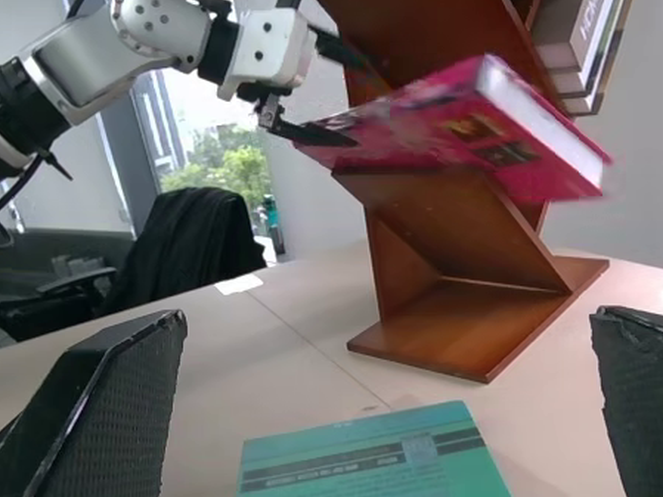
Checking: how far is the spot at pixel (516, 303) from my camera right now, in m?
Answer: 0.585 m
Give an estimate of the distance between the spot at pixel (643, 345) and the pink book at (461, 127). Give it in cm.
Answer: 31.3 cm
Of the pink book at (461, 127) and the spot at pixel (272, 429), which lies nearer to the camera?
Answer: the pink book at (461, 127)
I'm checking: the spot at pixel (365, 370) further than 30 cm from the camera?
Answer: yep
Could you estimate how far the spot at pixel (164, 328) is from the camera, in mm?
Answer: 95 mm
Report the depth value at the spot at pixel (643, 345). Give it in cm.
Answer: 8.3 cm
